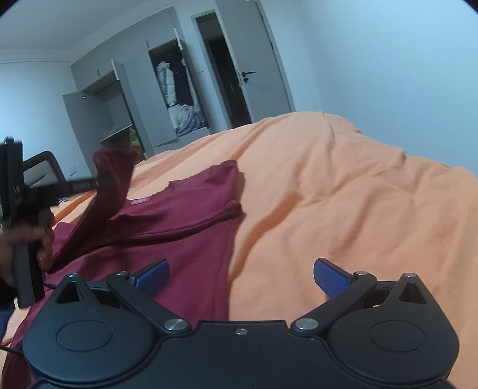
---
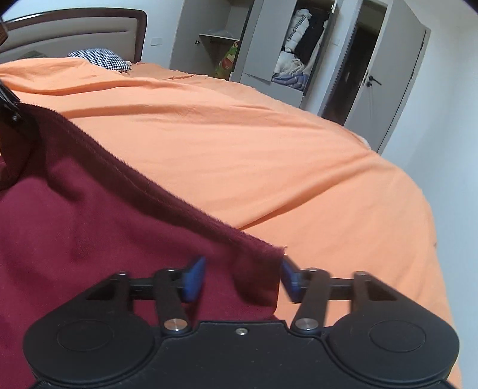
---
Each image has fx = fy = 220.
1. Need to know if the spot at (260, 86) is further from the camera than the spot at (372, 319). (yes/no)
Yes.
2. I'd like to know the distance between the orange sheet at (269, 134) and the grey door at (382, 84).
About 202.2 centimetres.
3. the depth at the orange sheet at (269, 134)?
About 43.8 centimetres.
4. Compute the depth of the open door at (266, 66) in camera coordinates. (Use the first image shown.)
About 227.6 centimetres.
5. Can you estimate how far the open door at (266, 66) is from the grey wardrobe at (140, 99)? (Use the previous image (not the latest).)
About 169.2 centimetres.
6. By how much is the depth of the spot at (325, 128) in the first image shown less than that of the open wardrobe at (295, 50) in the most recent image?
172.0 centimetres.
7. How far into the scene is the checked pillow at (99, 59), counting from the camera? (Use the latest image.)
About 112.0 centimetres.
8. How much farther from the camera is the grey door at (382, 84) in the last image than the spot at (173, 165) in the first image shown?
96.3 centimetres.
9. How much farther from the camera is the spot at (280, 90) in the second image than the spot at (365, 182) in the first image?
211.0 centimetres.
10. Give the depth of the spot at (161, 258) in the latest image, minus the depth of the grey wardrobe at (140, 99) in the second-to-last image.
-239.0 centimetres.
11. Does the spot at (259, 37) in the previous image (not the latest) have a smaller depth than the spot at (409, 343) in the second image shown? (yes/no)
No.
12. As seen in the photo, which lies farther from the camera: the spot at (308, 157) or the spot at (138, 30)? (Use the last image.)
The spot at (138, 30).
